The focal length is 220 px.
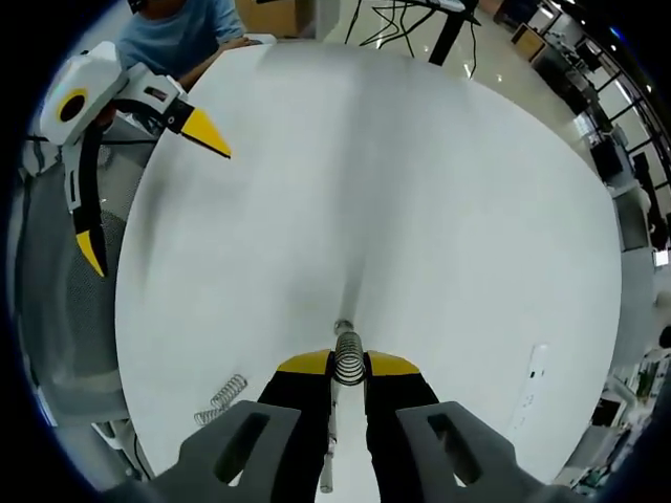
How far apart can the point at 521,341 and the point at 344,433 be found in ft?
0.788

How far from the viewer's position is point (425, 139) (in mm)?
227

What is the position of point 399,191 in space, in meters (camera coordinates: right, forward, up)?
(0.056, 0.214, 0.066)

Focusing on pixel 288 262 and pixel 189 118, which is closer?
pixel 189 118

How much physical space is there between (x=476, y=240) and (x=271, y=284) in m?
0.216

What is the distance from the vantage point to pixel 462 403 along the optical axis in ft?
0.612

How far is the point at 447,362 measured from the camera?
193 mm

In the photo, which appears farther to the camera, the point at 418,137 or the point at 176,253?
the point at 418,137

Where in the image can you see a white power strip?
[532, 380]

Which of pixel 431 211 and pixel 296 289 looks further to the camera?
pixel 431 211

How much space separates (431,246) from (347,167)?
11.6cm

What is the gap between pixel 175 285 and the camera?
182 millimetres

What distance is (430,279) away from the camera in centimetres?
20.3

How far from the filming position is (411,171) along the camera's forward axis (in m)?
0.218

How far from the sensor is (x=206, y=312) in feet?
0.595

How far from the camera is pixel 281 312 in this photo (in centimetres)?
18.8

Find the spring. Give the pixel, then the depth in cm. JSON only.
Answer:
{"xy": [346, 365], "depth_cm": 10.1}

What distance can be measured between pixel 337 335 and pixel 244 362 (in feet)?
0.305

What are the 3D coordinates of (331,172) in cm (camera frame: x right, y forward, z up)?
(-1.3, 21.1, 8.4)
